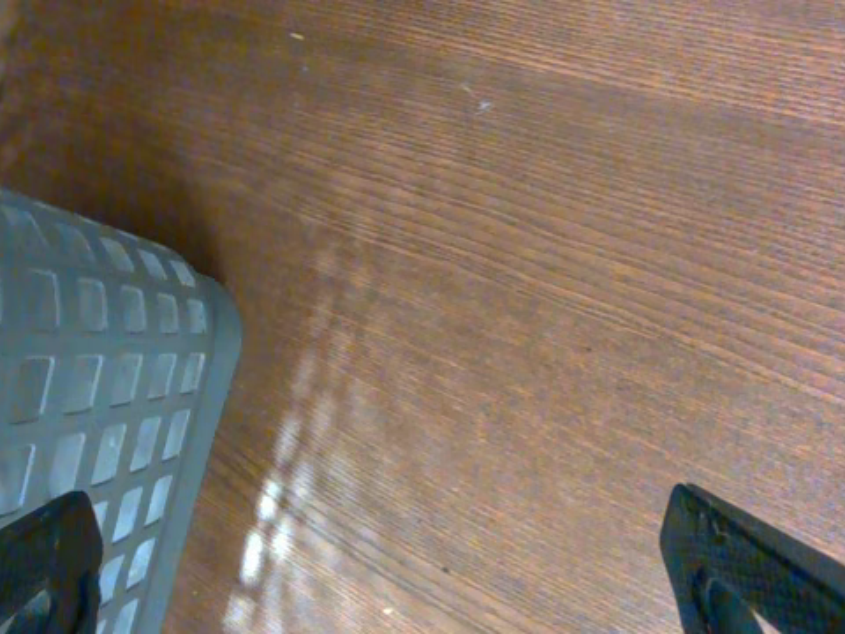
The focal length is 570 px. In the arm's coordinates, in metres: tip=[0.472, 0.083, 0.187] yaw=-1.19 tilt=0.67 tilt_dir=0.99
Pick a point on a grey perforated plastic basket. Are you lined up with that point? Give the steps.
Grey perforated plastic basket: pixel (29, 335)
Going straight down, the gripper lands at: (549, 421)
Offset right in the picture ≈ -0.153 m
Offset up in the picture ≈ 0.034 m
Picture right, in the arm's axes = (cos(yaw), sin(yaw)) = (cos(-1.19), sin(-1.19)) = (0.372, -0.928)
Picture up, in the arm's axes = (-sin(yaw), cos(yaw)) = (0.928, 0.372)
Move = offset right × picture right + offset up × picture up = -0.153 × (0.372, -0.928) + 0.034 × (0.928, 0.372) = (-0.025, 0.155) m
New position = tip + move = (0.472, 0.083) + (-0.025, 0.155) = (0.447, 0.238) m
Length of the move = √((-0.025)² + 0.155²) = 0.157 m
Lined up (within 0.02 m)? 0.157 ≥ 0.02, so no
